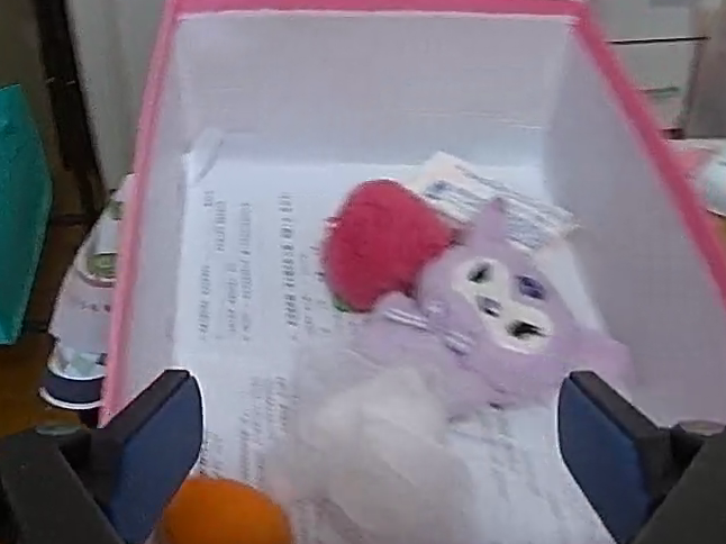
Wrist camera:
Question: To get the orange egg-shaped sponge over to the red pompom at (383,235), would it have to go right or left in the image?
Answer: Right

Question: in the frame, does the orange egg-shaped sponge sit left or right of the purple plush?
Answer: Left

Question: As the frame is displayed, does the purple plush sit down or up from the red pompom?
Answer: Down

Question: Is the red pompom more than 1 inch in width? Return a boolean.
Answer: True

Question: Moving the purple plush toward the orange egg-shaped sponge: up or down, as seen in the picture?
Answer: Down

